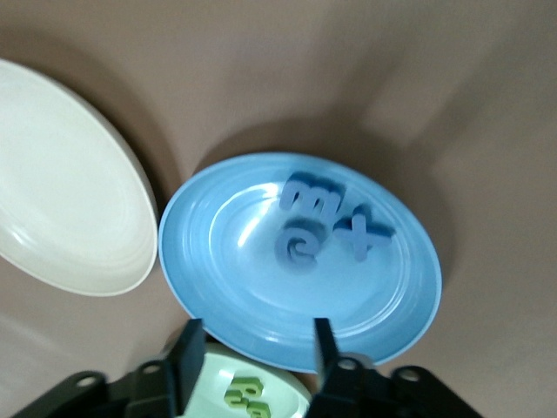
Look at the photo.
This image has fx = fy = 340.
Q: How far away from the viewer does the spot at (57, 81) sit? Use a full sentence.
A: The spot at (57, 81) is at a depth of 22.2 cm.
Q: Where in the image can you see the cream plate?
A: (61, 200)
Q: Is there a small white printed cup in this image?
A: No
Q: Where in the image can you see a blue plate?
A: (226, 261)
